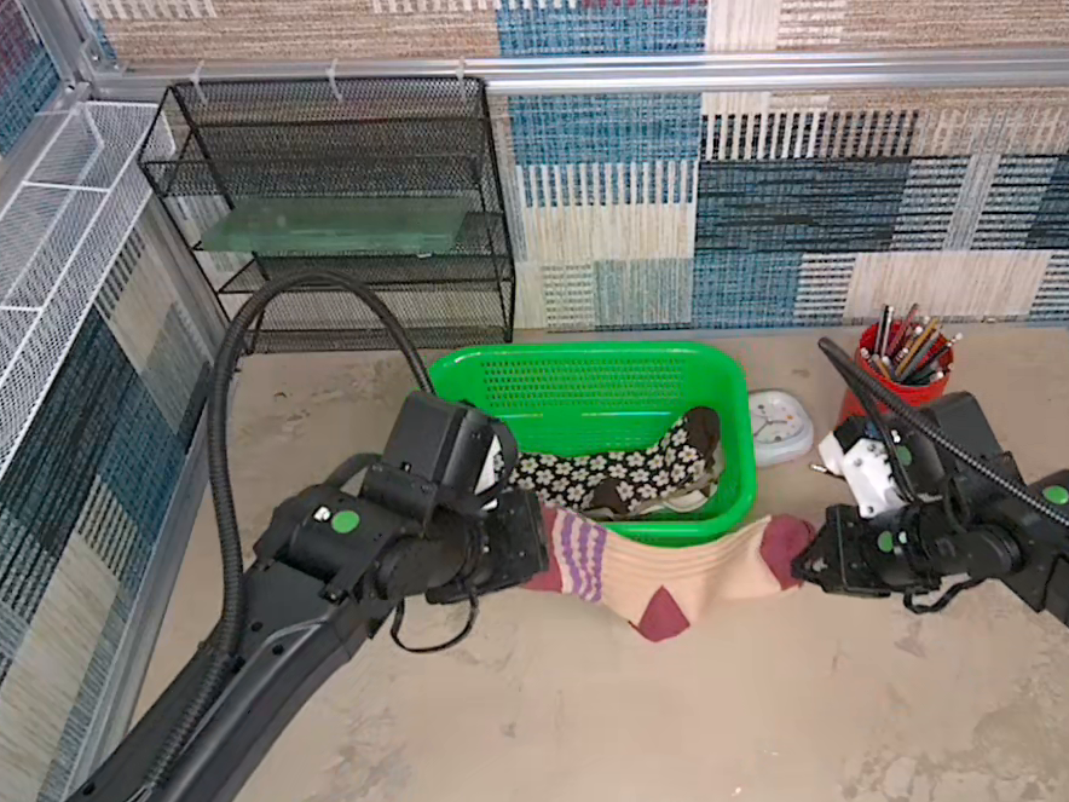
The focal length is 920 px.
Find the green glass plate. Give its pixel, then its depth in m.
(421, 224), 1.086 m
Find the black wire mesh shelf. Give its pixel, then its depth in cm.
(333, 207), 108.5 cm
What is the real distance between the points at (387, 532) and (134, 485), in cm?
68.7
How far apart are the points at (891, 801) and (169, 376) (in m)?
0.959
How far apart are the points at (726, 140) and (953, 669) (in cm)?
62.5
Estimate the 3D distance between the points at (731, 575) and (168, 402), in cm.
74.9
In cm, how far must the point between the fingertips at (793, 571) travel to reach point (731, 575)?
5.6
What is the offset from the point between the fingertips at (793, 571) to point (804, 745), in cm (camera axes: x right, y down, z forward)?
2.4, 17.9, 7.8
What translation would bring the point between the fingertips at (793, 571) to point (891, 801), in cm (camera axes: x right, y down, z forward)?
10.0, 22.2, 5.2
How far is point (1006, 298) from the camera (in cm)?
124.0
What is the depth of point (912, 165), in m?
1.089
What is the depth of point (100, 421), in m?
0.987
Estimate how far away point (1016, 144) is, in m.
1.058
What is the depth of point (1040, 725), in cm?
89.6
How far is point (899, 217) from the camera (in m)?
1.138
